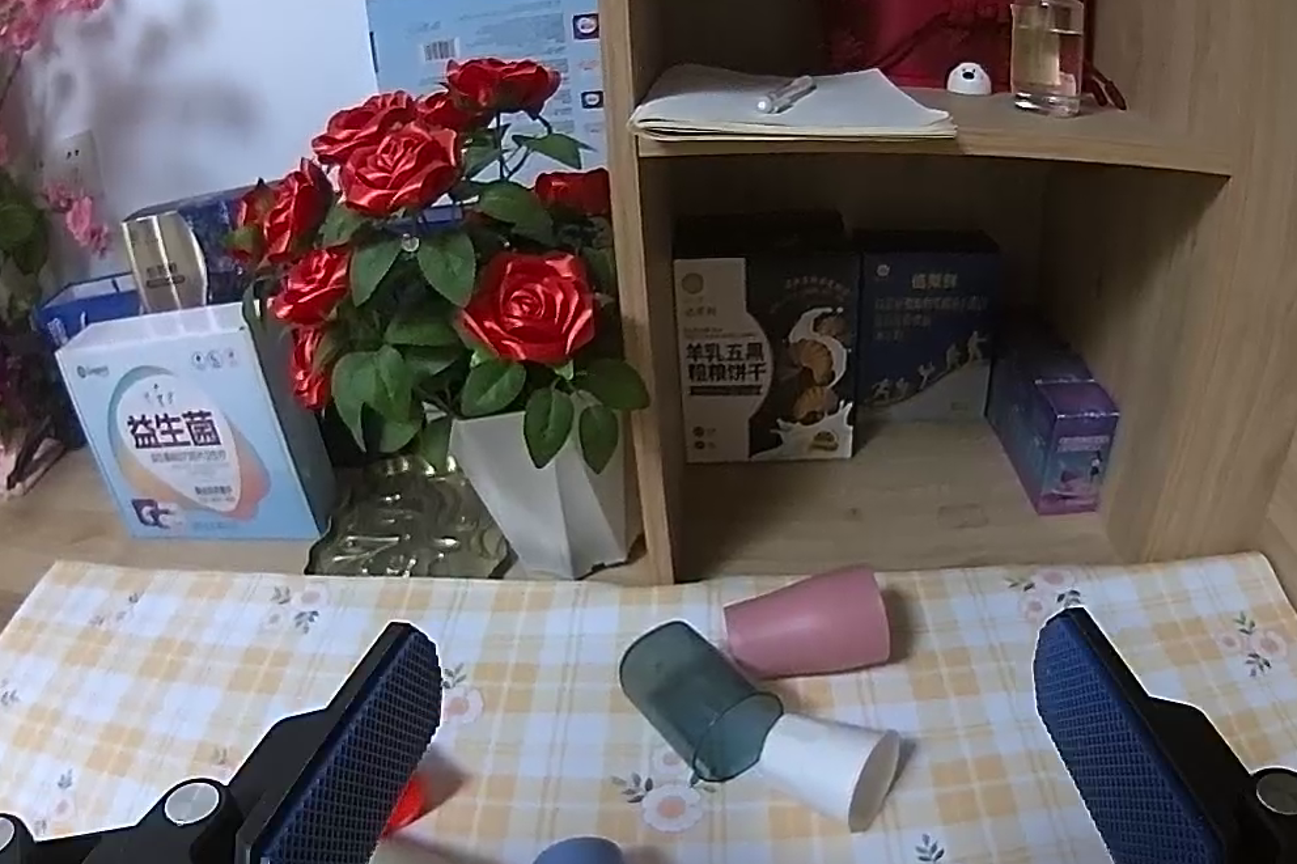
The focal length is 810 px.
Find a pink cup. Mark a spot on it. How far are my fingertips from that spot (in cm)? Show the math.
Where the fingertips would meet: pixel (736, 642), depth ≈ 12.9 cm
Pink cup: pixel (819, 626), depth ≈ 52.5 cm
Forward = object depth - fingertip depth = 52.5 - 12.9 = 39.6 cm
Right of the fingertips ≈ 5.9 cm
Down from the fingertips ≈ 10.1 cm
Total distance = √(forward² + right² + down²) = √(39.6² + 5.9² + 10.1²) = 41.3 cm
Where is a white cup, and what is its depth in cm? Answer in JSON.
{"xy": [834, 769], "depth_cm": 42.1}
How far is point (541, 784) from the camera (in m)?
0.47
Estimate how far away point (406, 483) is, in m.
0.82
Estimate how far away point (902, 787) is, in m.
0.47
